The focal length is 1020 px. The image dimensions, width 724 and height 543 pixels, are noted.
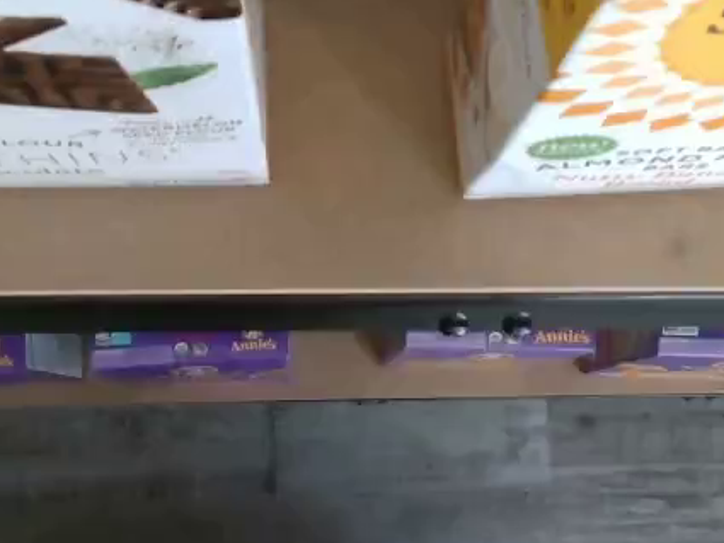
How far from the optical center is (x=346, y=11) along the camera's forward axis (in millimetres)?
287

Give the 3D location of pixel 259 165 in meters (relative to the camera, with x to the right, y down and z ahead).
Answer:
(-0.026, -0.027, 0.258)

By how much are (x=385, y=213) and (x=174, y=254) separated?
2.27 inches

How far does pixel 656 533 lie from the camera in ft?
3.208

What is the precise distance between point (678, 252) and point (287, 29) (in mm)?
123

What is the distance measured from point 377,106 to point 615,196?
0.070 metres

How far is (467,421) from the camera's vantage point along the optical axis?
986mm

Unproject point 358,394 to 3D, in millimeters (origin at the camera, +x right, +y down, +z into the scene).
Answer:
(-3, 112, 934)

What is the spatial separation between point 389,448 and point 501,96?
78.5 centimetres

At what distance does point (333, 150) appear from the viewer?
0.280 metres

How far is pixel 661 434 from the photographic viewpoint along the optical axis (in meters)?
0.993

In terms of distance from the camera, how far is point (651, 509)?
981 millimetres

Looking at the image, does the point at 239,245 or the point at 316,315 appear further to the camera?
the point at 316,315

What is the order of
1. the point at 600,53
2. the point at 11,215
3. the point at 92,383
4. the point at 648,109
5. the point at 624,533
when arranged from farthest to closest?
the point at 624,533 > the point at 92,383 > the point at 11,215 > the point at 648,109 > the point at 600,53

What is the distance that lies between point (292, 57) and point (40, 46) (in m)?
0.120

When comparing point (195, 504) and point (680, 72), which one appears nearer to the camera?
point (680, 72)

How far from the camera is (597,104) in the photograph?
0.646 ft

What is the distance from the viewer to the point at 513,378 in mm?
943

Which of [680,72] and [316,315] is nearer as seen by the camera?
[680,72]

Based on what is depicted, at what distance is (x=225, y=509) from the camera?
3.153 ft

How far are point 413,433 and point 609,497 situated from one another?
0.195 metres

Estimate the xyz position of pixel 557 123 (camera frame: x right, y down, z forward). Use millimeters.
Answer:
(39, -30, 208)

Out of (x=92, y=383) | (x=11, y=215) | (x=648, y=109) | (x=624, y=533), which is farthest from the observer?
(x=624, y=533)
